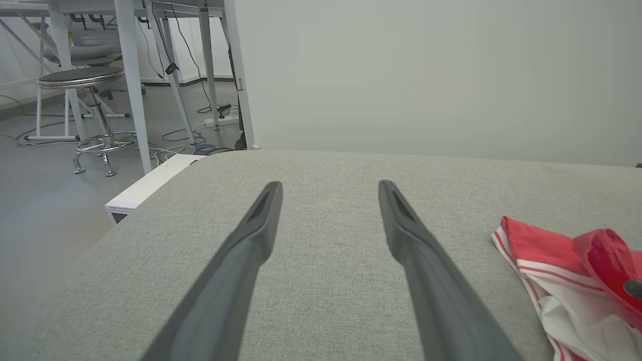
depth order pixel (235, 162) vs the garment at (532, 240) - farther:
pixel (235, 162)
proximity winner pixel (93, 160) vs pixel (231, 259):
pixel (231, 259)
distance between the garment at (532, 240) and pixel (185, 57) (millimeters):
3273
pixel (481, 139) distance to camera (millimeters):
680
